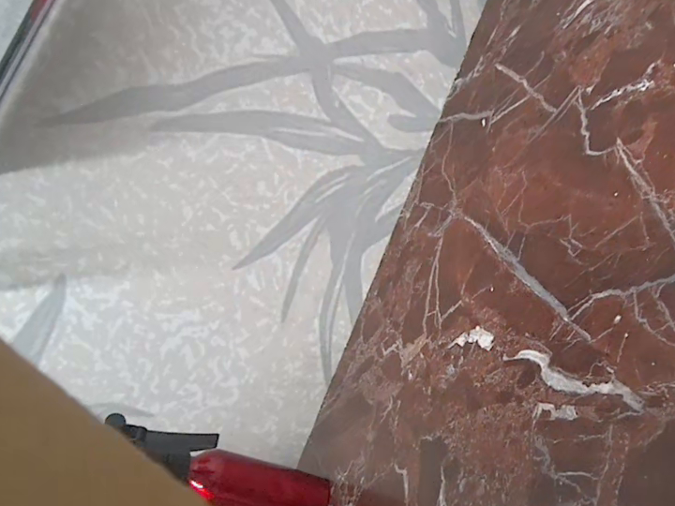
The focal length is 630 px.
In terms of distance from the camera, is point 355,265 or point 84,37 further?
point 355,265

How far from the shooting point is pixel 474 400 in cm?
42.3

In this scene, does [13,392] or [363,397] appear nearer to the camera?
[13,392]

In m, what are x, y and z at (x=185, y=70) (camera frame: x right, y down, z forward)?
(-0.133, -0.159, 0.681)

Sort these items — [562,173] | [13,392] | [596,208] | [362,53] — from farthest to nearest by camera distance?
[362,53], [562,173], [596,208], [13,392]

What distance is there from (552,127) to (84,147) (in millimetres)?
424

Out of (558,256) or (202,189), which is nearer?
(558,256)

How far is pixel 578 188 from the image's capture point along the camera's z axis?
16.30 inches

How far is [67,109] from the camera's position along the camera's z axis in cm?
65.2

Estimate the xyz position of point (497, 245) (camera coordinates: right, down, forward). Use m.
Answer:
(0.125, -0.005, 0.477)

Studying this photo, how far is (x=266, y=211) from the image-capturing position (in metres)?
0.711

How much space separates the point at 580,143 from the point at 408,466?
255 millimetres

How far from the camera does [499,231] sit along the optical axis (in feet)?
1.577

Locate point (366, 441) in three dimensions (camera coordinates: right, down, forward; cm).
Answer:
(2.8, 15.3, 54.0)

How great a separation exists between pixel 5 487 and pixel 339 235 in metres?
0.639

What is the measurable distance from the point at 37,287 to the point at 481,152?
1.367 ft

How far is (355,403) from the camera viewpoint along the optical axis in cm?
58.2

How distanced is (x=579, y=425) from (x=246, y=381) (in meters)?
0.451

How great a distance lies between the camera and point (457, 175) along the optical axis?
58.5 cm

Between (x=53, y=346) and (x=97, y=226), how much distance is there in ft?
0.364

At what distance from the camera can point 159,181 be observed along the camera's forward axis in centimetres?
67.8

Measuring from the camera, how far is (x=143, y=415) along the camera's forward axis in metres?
0.686

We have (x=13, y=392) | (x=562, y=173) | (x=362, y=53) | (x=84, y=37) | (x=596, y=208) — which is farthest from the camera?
(x=362, y=53)
